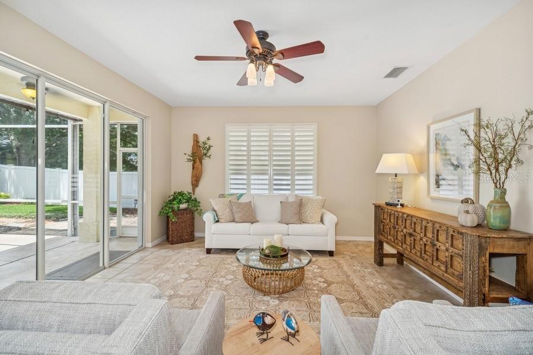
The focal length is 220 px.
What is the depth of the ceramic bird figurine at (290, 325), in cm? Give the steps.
Edges: (290, 311), (290, 343)
True size ≈ 15.6 cm
Apparent size = 343 - 311 = 32 px
Distance = focal length × true size / apparent size = 220 × 15.6 / 32 = 107.2 cm
